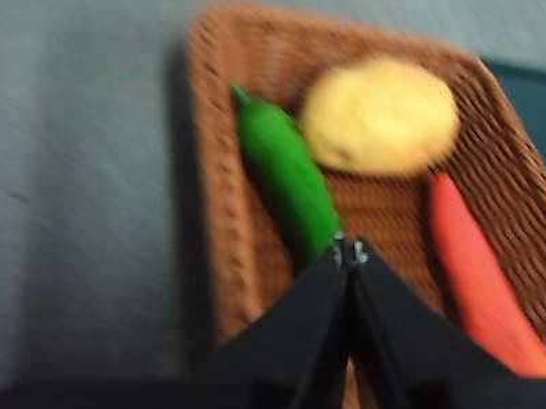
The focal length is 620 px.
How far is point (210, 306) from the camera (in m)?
0.287
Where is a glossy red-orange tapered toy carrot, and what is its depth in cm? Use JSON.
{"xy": [484, 284], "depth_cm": 31.0}
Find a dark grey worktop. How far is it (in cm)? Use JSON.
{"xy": [51, 76], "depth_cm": 33.1}
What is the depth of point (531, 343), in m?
0.290
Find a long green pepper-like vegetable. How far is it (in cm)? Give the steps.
Position in the image: (287, 176)
Edge pixels: (255, 183), (312, 156)
Size in the image = √((312 - 255)² + (183 - 156)²) = 63 px
Real size ≈ 3.2 cm
Distance from the camera = focal length × real size / size in the image = 620 × 3.2 / 63 = 31.5 cm
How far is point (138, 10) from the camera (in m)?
0.392
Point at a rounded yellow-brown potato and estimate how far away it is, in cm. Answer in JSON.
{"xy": [377, 119], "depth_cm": 31.9}
